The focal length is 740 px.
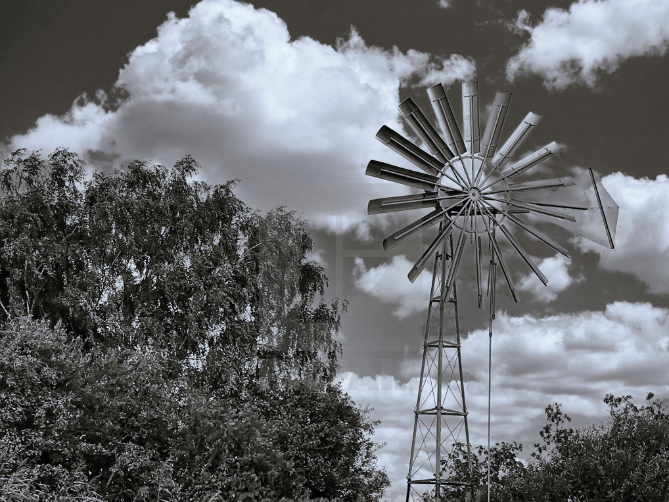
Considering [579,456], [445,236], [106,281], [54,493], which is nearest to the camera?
[54,493]

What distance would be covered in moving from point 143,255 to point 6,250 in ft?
11.1

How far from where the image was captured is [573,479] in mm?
15248

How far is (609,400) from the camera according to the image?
20.4 metres

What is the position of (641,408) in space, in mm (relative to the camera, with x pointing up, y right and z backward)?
(-3958, 7726, -18445)

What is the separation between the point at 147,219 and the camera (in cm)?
1989

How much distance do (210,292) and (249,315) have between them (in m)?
1.70

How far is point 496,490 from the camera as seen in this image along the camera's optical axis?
655 inches

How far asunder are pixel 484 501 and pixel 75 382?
30.4 ft

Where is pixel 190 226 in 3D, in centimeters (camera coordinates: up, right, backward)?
(66, -385, -1982)

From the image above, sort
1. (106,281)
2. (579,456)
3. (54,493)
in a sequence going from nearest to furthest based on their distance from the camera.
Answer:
(54,493) < (579,456) < (106,281)

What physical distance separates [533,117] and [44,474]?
11.4 m

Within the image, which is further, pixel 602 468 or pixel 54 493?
pixel 602 468

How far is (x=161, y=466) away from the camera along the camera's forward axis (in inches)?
574

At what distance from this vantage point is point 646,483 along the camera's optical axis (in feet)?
48.8

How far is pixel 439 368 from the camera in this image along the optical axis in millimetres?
12733

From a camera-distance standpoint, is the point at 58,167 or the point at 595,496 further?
the point at 58,167

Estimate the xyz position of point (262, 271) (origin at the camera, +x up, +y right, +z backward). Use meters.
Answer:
(-0.56, -2.00, -20.49)

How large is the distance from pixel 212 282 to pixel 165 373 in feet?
8.81

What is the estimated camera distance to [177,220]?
66.4 ft

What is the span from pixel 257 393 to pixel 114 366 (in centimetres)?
467

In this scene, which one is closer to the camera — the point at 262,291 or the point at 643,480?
the point at 643,480

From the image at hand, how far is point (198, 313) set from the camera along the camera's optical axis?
19.0 m
